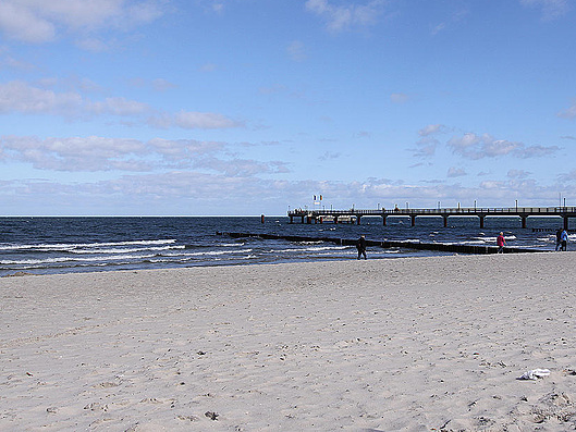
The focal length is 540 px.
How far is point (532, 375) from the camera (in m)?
5.434
